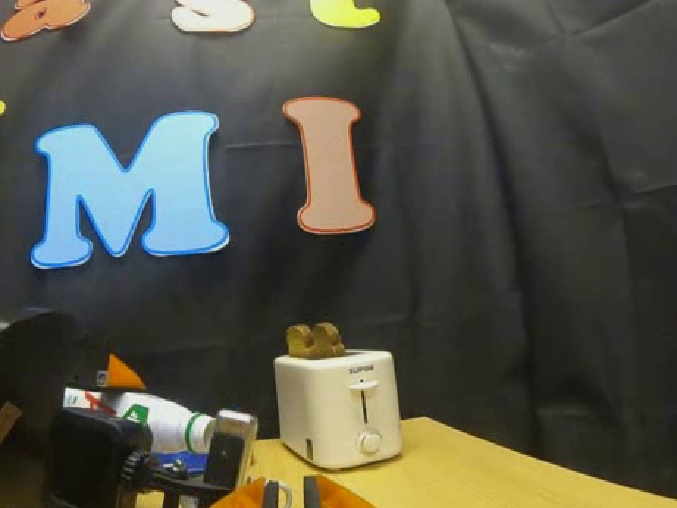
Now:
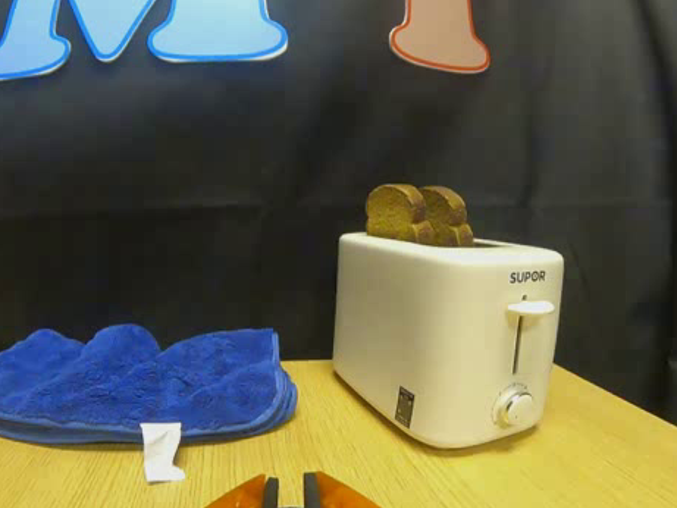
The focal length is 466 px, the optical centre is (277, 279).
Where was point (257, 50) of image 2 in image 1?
[211, 244]
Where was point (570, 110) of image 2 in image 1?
[438, 240]
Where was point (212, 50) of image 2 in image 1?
[183, 247]
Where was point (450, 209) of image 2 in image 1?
[328, 336]
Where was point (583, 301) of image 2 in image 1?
[461, 377]
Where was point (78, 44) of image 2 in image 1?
[97, 244]
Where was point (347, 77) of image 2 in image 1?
[271, 249]
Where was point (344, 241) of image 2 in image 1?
[275, 361]
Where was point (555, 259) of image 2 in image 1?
[384, 356]
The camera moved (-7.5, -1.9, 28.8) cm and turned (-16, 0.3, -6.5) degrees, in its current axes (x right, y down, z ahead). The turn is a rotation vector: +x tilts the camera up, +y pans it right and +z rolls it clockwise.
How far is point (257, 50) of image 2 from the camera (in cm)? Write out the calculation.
In image 1: (211, 244)
Lens distortion: too large to triangulate
Estimated depth ≈ 46.5 cm
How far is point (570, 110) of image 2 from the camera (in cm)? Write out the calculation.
In image 1: (438, 240)
Lens distortion: too large to triangulate
Estimated depth ≈ 50.1 cm
